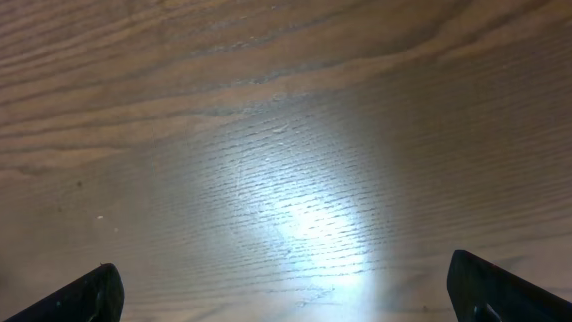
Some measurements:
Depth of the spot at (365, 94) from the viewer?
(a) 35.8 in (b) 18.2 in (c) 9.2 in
(c)
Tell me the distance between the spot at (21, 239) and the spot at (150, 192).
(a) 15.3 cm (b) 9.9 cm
(a)
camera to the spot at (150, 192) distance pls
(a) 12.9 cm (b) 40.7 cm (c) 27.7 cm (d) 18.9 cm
(c)
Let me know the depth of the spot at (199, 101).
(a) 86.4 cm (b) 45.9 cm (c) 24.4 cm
(c)
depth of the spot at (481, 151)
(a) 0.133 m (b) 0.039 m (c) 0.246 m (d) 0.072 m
(c)
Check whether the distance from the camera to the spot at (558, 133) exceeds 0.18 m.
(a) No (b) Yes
(b)
